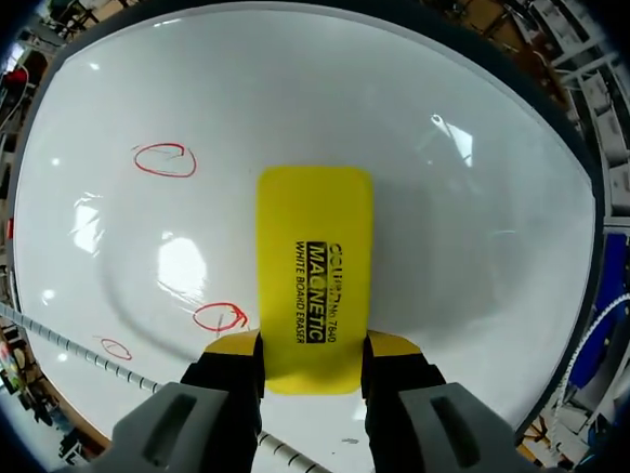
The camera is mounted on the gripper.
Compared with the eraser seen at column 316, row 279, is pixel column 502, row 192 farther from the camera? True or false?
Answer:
True.
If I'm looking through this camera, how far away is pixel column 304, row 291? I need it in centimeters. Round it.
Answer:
9 cm.
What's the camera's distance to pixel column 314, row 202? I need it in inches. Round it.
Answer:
3 in.
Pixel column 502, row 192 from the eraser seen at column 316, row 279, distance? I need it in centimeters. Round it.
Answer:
15 cm.
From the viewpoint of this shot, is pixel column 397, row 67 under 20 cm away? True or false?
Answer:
True.
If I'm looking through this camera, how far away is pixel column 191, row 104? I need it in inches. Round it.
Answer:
4 in.
